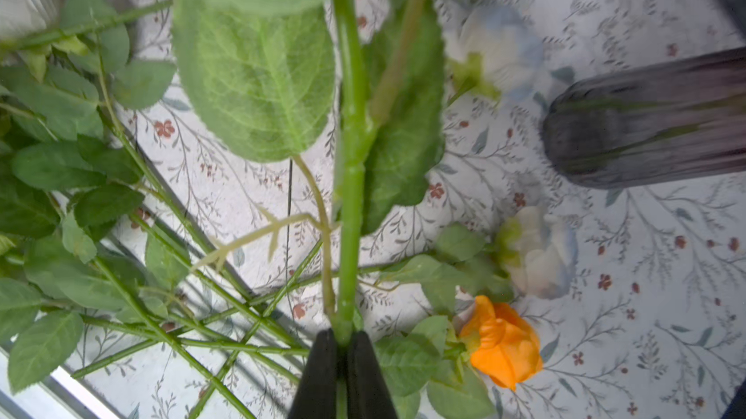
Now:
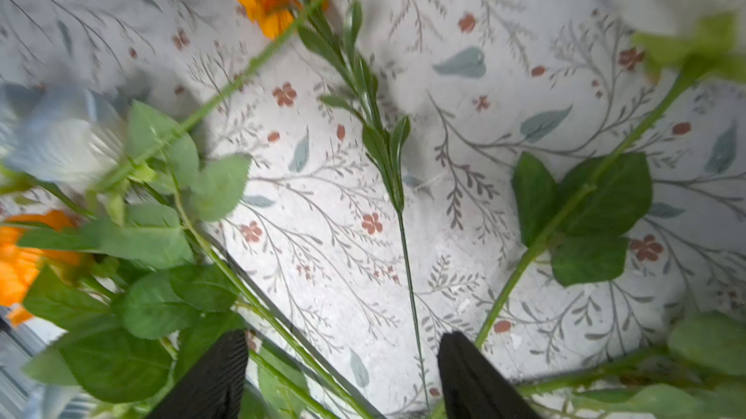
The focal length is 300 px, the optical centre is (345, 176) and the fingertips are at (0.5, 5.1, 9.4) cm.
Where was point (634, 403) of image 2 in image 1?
[410, 274]
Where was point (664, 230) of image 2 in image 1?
[446, 181]
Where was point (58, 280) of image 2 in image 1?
out of view
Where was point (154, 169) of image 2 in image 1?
[84, 44]
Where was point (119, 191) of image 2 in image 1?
[41, 52]
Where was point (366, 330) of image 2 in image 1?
[249, 222]
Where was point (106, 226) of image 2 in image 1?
[23, 76]
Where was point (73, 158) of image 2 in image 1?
[6, 2]
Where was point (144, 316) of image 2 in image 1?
[41, 172]
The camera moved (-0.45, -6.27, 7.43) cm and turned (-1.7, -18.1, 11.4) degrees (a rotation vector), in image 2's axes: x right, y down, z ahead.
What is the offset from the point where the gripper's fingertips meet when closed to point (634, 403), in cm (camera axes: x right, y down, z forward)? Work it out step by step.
Match in image 1: (410, 274)
Lens distortion: small
With the camera's turn undone = (410, 274) rotated by (1.7, 18.1, -11.4) degrees = (540, 250)
Disparity in y = 250 − 403 = -153 px
Pixels from centre = 250 − 176 = 74 px
Depth = (focal length × move down − pixels from centre × move ahead) ÷ disparity = (300 × (-6.27) − 74 × 7.43) ÷ (-153) = (-1881 − 549.82) ÷ (-153) = -2430.82 ÷ (-153) = 15.9 cm
Right of the camera ≈ 15.4 cm
Down from the camera ≈ 11.3 cm
Offset = (right, down, depth) − fingertips = (15.4, 11.3, 15.9) − (0.5, 5.1, 9.4) = (14.9, 6.2, 6.5) cm
If I closed now, would that point be between the fingertips? no
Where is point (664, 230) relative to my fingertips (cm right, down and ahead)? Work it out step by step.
Match in image 1: (446, 181)
Lens distortion: small
With the camera's turn undone = (446, 181) rotated by (1.7, 18.1, -11.4) degrees = (566, 138)
Disparity in x = 566 − 664 = -98 px
Pixels from centre = 566 − 345 = 221 px
Depth = (focal length × move right − pixels from centre × move ahead) ÷ disparity = (300 × (-0.45) − 221 × 7.43) ÷ (-98) = (-135 − 1642.03) ÷ (-98) = -1777.03 ÷ (-98) = 18.1 cm
Right of the camera ≈ 19.4 cm
Down from the camera ≈ 3.1 cm
Offset = (right, down, depth) − fingertips = (19.4, 3.1, 18.1) − (0.5, 5.1, 9.4) = (18.9, -2.0, 8.7) cm
If I closed now, would that point be between the fingertips? no
